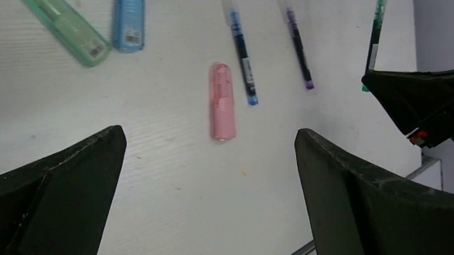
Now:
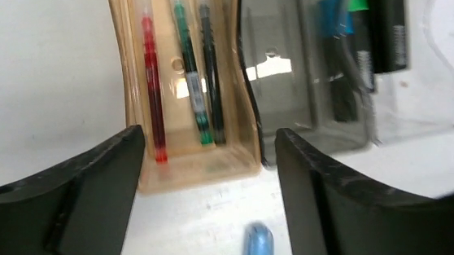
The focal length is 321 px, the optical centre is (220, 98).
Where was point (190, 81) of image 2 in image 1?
out of view
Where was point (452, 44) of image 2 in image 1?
out of view
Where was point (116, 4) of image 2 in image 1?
out of view
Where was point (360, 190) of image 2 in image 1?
on the gripper
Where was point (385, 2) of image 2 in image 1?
out of view
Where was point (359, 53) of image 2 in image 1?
out of view
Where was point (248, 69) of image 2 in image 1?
out of view
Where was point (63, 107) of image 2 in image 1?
out of view
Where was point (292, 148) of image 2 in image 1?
on the gripper
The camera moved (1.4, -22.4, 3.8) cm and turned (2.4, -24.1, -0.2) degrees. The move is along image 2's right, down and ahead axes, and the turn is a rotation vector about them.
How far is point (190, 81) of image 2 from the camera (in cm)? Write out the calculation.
Same point in image 1: out of view, so can't triangulate
Depth by eye ≈ 25.1 cm
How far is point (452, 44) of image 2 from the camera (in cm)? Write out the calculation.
Same point in image 1: out of view, so can't triangulate
Depth by eye ≈ 30.9 cm
